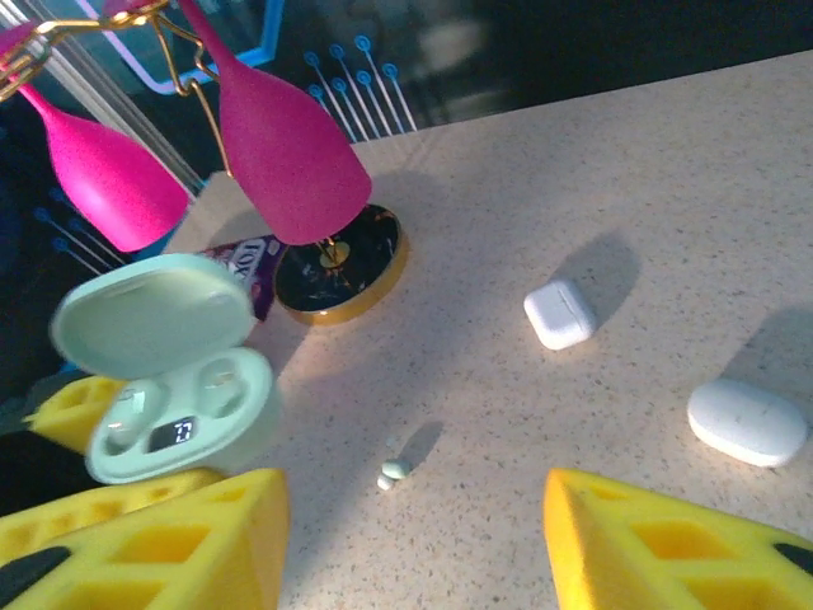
(1) distance left right from fingers to the small square white case at (559, 314) in cm? Format: JSON Count left as positive.
Solution: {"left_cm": -11.4}
(2) Could you work out how far sideways the hand has to go to line up with the white pebble-shaped case at (748, 423) in cm? Format: JSON Count left as positive.
Solution: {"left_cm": -19.4}
(3) With 10 centimetres more along my pointing direction, would I still be short of the small square white case at (559, 314)? Format: JSON
Solution: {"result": true}
(4) In gripper-forward terms, how far away is the white pebble-shaped case at (748, 423) from the tips in cm? Format: JSON
Solution: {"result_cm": 15.8}
